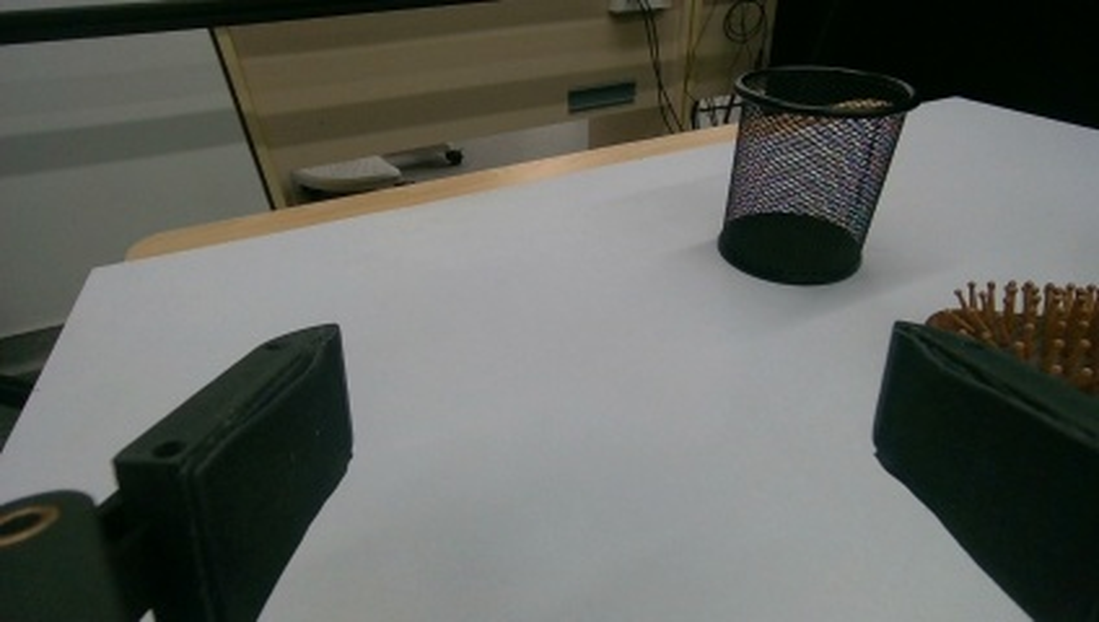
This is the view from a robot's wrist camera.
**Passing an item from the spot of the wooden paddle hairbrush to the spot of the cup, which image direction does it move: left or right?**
left

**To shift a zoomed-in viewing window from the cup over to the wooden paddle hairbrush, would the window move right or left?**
right

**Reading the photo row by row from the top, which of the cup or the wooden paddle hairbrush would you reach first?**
the cup

